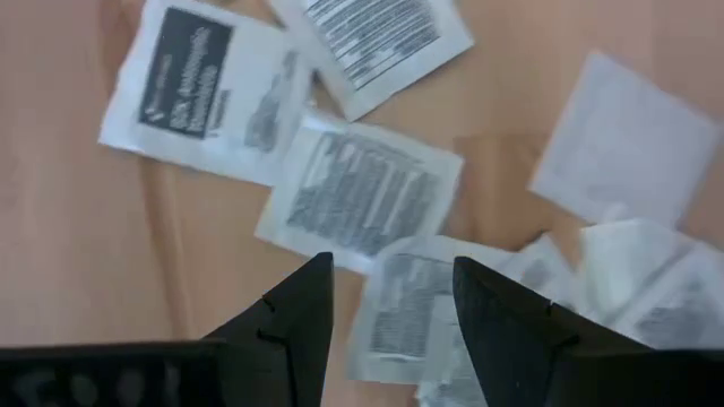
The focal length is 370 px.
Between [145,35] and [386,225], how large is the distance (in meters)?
0.10

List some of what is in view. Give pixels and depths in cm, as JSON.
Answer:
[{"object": "white printed square packet", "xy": [362, 195], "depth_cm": 12.4}]

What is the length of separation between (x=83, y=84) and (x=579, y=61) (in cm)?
17.1

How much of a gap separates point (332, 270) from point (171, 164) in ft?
0.21

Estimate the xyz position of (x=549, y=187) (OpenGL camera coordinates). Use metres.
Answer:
(0.069, 0.007, -0.137)

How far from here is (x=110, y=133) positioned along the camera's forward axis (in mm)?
111

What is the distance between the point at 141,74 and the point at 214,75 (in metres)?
0.02

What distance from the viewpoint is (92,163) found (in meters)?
0.11

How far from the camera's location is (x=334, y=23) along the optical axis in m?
0.12

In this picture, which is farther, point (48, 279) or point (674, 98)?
point (674, 98)

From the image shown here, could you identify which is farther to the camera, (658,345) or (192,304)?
(658,345)

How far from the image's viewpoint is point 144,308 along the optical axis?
117 millimetres

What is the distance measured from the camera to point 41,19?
0.358ft

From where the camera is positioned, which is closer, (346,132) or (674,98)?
(346,132)

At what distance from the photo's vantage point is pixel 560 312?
71 millimetres

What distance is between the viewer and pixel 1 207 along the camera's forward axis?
10.9 cm

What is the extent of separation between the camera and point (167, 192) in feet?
0.38

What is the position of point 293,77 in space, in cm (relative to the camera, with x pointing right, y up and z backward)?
(-2.3, 4.2, -11.9)
